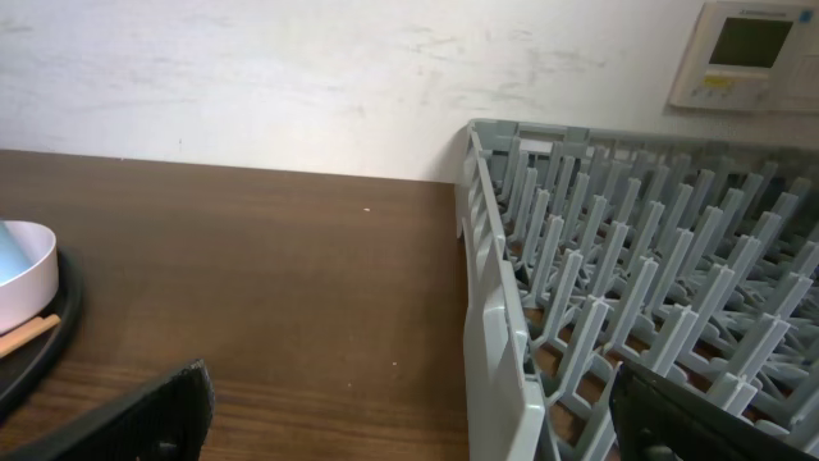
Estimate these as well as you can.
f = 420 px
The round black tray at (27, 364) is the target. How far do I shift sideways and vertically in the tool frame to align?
It's 10.4 inches to the left and 5.3 inches down.

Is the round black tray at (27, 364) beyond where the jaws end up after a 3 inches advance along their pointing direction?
yes

